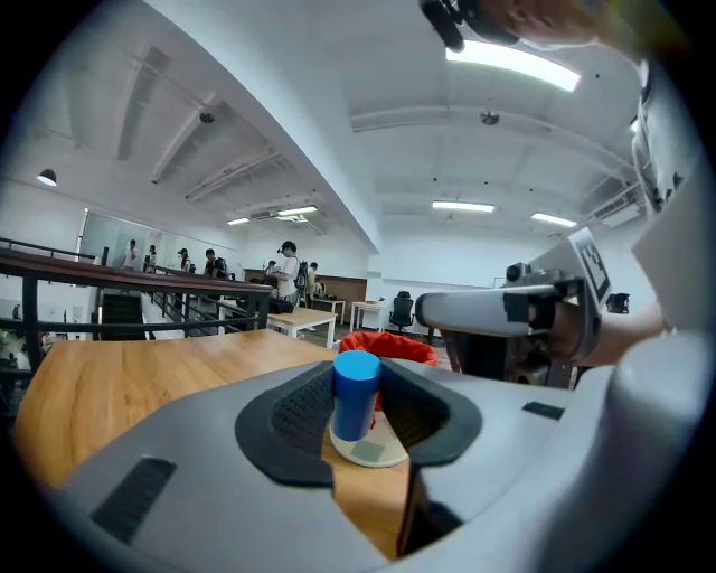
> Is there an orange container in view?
Yes
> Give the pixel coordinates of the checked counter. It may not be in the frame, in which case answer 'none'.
none
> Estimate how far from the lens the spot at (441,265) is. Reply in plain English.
4.09 metres.
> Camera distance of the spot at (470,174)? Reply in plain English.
2.52 metres from the camera.
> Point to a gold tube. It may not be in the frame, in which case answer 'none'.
none
